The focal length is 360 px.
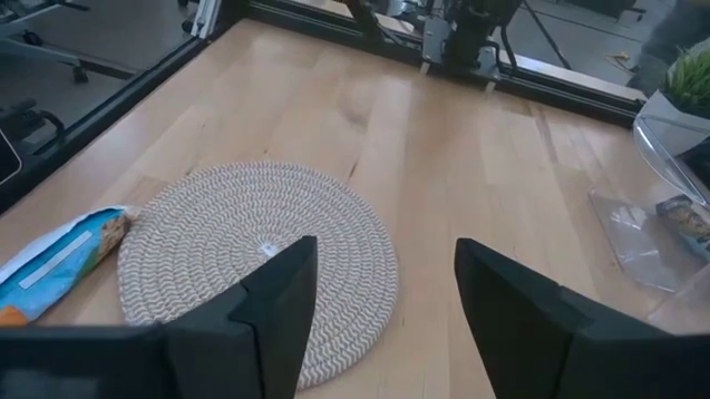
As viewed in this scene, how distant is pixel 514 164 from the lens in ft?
1.44

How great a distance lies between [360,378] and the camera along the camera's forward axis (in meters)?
0.23

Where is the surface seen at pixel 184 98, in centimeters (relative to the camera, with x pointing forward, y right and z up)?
(39.2, -18.6, 11.0)

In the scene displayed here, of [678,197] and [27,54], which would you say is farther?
[27,54]

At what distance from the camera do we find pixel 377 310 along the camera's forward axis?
255 mm

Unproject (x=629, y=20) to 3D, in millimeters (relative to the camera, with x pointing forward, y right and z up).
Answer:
(4468, 3409, 2224)

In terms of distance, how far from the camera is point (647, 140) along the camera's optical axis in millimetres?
330

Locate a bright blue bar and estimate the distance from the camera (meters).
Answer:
(60, 258), 0.219 meters

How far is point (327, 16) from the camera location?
585 millimetres

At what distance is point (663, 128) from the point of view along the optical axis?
0.51 metres

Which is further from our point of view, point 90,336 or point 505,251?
point 505,251

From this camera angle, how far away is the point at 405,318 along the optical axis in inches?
10.33

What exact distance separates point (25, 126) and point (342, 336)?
29.0 cm

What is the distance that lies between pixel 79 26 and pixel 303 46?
88.38 inches

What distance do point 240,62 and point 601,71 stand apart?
3801 mm

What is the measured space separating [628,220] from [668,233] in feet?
0.15

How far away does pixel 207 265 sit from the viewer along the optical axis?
9.85 inches

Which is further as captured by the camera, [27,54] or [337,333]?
[27,54]
